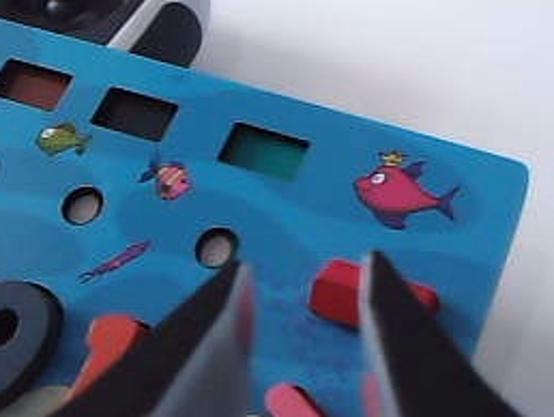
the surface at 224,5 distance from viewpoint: 0.451 meters
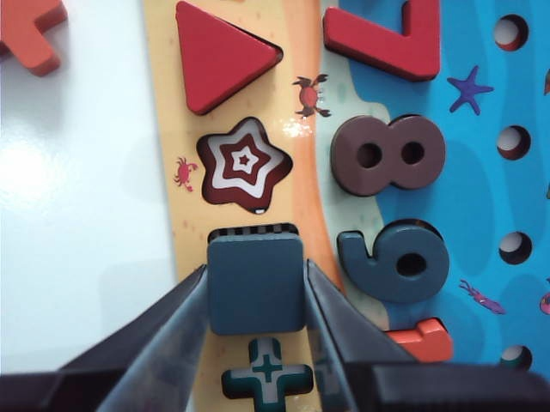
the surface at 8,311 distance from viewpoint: 0.141 meters
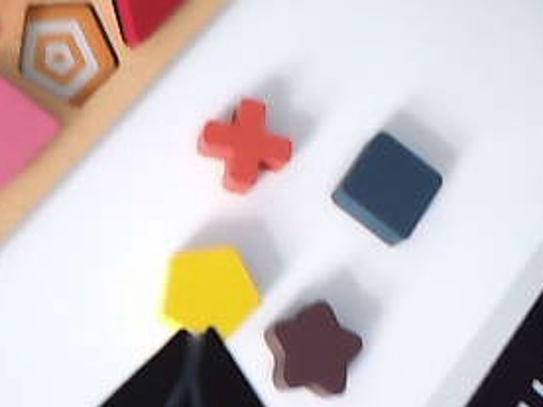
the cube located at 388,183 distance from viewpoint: 0.318 meters
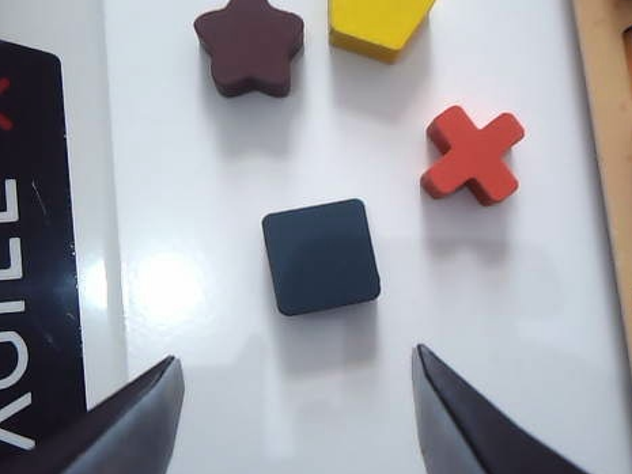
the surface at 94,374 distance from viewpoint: 0.197 meters
